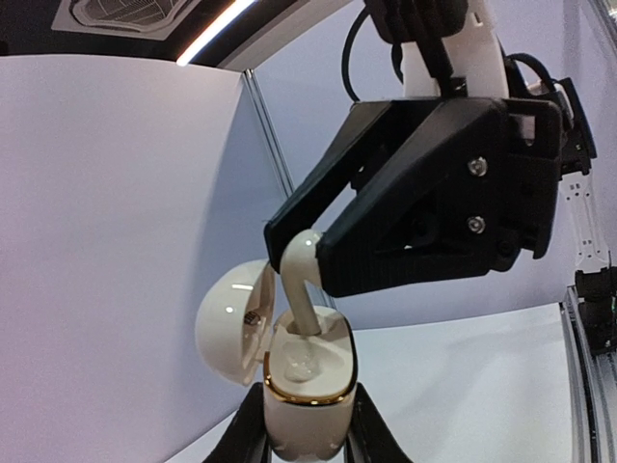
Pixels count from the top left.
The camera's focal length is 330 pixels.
Any idea how far the white earbud at [298, 280] is from the spot at [33, 99]? Reply in plain English.
74.9 cm or so.

Measure the straight-line distance from the spot at [238, 289] to the spot at [492, 249]. Reply in plain English.
Around 9.0 cm, point to point.

Which is closer to where the photo was taken from, the white earbud at [298, 280] or the white charging case at [308, 410]? Reply in plain English.
The white charging case is nearer.

Can you estimate how far the white charging case at [308, 410] is from the spot at [223, 224]? Reply in plain English.
80.7 cm or so.

Of the two, the spot at [492, 249] and the spot at [238, 289], which is closest to the camera? Reply in plain English.
It looks like the spot at [238, 289] is nearer.

Taking 62 cm as the threshold, is the spot at [223, 224] beyond it from the camera? (yes/no)
yes

